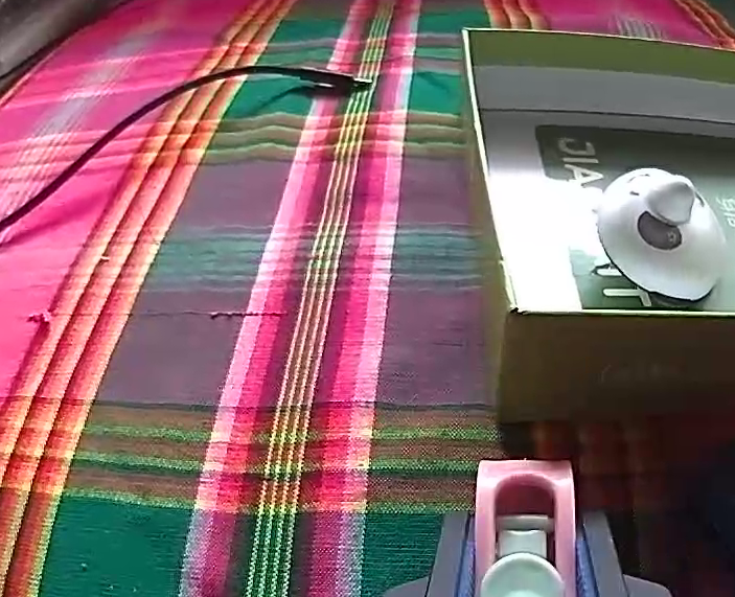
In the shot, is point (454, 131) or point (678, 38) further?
point (678, 38)

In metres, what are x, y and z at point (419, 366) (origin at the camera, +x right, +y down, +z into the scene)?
(0.013, 0.017, 0.158)

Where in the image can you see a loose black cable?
[63,181]

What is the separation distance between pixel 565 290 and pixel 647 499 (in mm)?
64

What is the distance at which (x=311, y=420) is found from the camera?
0.149m

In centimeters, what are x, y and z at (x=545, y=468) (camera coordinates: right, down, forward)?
(3.2, 3.1, 11.2)

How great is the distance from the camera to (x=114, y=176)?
0.233 metres

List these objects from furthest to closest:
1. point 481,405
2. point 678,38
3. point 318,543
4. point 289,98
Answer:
point 678,38
point 289,98
point 481,405
point 318,543

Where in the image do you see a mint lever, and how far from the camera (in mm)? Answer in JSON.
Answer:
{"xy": [525, 586], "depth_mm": 96}

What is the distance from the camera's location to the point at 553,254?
0.591ft

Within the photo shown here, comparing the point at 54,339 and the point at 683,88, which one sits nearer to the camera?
the point at 54,339

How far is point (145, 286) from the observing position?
188 mm

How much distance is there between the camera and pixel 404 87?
10.30 inches

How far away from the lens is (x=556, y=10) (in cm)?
33.2

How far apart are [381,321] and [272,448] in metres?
0.045

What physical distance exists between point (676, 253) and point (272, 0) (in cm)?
30.9

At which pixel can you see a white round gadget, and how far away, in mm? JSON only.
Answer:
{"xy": [661, 233], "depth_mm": 154}

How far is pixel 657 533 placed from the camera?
120 mm

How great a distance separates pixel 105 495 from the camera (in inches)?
5.50
